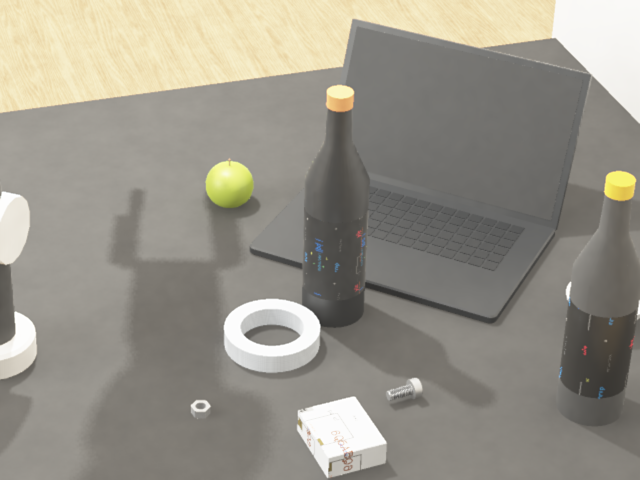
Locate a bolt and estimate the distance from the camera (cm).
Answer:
(407, 390), 195.8 cm

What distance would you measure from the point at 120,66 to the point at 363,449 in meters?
2.831

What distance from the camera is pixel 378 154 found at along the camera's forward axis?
233.7 centimetres

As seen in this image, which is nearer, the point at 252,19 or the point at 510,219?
the point at 510,219

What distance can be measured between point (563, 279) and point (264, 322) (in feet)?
1.278

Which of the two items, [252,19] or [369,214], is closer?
[369,214]

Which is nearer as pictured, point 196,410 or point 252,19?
point 196,410

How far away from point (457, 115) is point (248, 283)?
373mm

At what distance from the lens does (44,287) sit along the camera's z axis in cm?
213.6

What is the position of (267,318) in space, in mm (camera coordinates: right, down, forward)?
(-63, 94, 2077)

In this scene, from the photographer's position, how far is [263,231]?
2.232 m

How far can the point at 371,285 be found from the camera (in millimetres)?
2144

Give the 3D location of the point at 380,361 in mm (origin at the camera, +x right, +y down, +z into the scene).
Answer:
(71, 142, 2027)

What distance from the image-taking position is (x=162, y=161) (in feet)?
7.861

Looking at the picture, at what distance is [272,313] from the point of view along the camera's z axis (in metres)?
2.074

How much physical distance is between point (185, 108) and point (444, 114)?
1.408 ft

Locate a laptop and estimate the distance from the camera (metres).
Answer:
[451, 167], 2.299 metres

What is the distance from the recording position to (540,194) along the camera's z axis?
2.255m

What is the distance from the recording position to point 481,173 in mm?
2283
